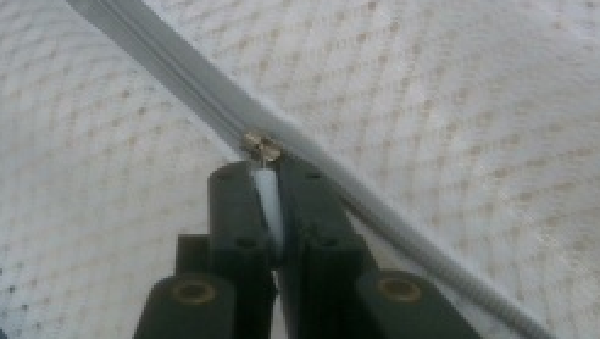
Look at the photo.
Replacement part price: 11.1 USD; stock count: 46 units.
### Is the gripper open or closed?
Closed on a pull tab

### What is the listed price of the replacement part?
The replacement part is listed at 11.1 USD.

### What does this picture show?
A dark two-fingered gripper is holding the pull of a grey zipper on white, mesh-like fabric.

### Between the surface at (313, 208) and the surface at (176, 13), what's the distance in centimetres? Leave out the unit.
9.3

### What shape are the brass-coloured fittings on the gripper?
They are round, like small rings.

